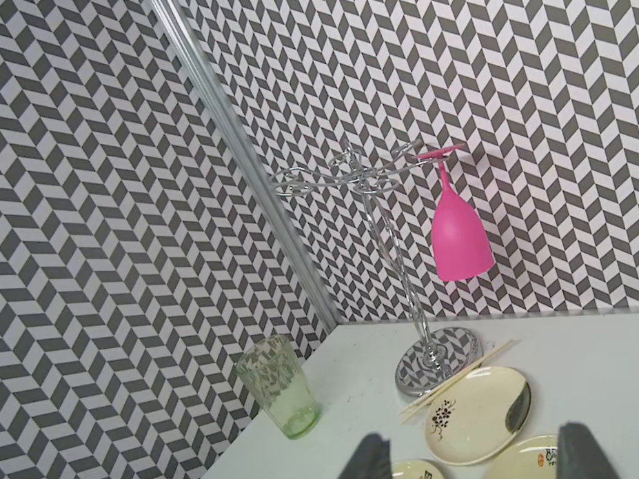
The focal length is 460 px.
In camera coordinates, the point at <549, 78> has a depth of 51 cm.
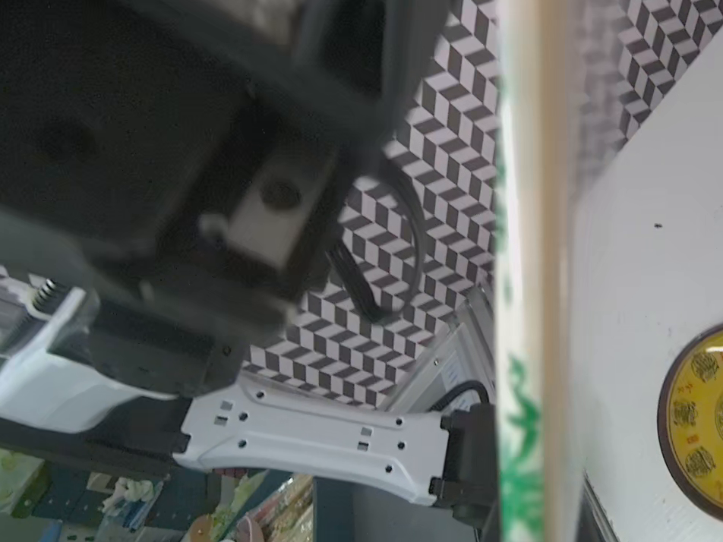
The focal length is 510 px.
In camera coordinates, the point at <5, 384> has a depth of 37 cm.
